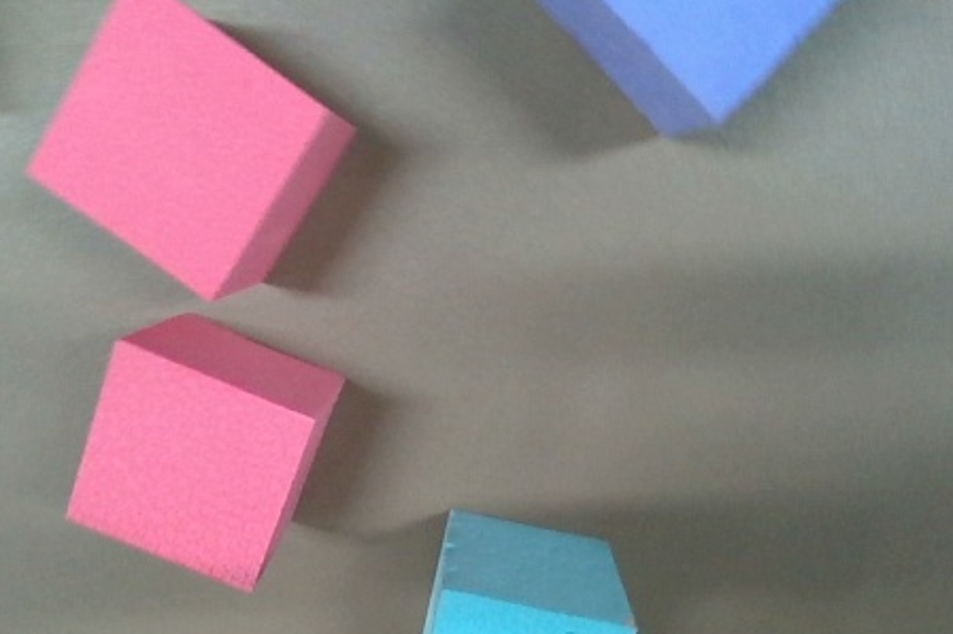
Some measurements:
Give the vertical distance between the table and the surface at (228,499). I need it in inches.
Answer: 2.3 inches
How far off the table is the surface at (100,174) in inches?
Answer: 2.3 inches
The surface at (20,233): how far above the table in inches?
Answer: 0.0 inches
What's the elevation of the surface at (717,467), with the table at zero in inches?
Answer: 0.0 inches
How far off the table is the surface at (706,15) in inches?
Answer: 2.4 inches
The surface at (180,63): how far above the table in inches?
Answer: 2.3 inches
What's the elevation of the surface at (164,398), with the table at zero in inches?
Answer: 2.3 inches
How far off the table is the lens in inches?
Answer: 11.1 inches
